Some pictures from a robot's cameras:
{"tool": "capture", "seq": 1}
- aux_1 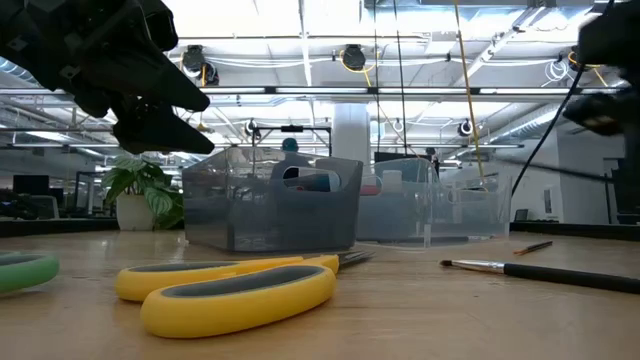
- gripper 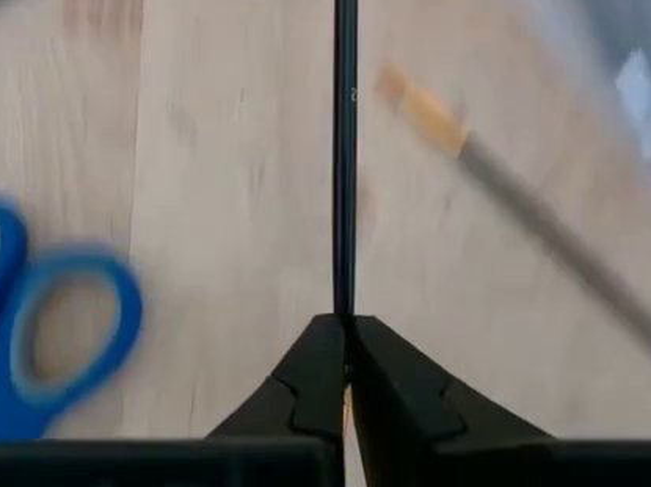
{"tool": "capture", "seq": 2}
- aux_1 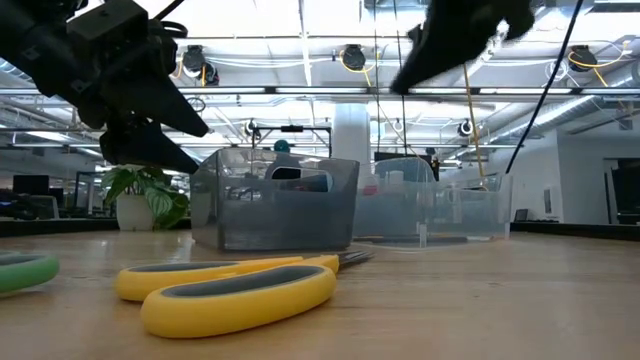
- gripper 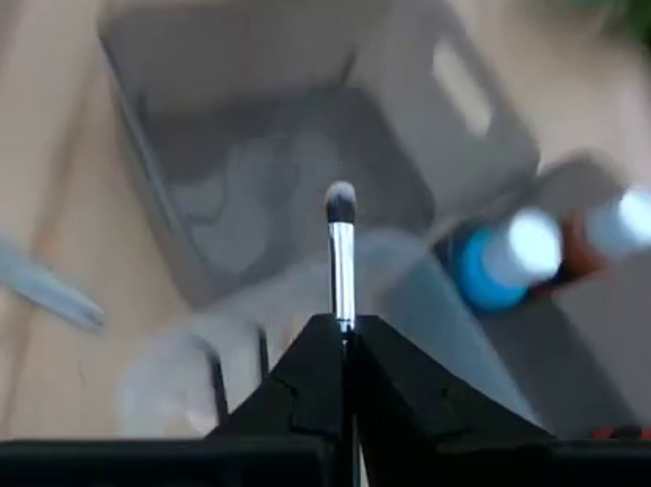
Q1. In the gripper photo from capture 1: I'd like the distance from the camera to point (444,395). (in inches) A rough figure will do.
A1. approx. 3 inches

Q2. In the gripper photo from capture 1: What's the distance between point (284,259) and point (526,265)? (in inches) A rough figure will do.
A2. approx. 3 inches

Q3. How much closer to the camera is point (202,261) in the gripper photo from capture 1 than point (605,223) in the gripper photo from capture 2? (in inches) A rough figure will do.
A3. 4 inches

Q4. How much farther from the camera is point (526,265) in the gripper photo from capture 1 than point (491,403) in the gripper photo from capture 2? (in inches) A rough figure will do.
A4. 4 inches

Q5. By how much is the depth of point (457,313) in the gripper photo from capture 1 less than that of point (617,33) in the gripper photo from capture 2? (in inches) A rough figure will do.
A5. 14 inches

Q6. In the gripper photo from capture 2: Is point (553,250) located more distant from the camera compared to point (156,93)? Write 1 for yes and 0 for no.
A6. 0

